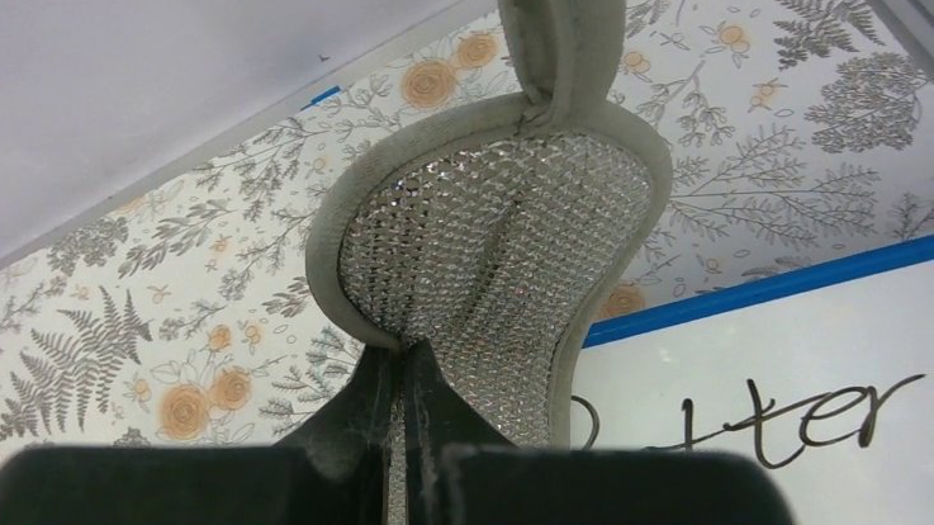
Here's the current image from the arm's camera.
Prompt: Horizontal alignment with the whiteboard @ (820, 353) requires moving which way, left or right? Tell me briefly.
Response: Right, judging by the image.

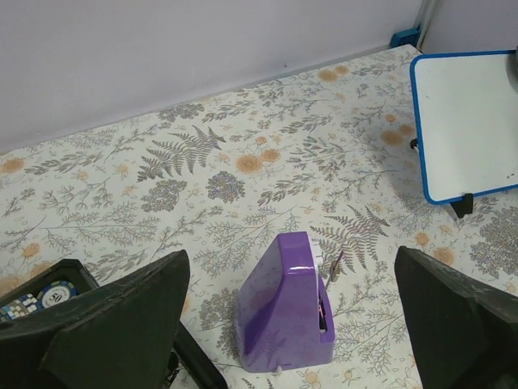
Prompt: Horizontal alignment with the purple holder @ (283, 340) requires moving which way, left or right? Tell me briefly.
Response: Left, judging by the image.

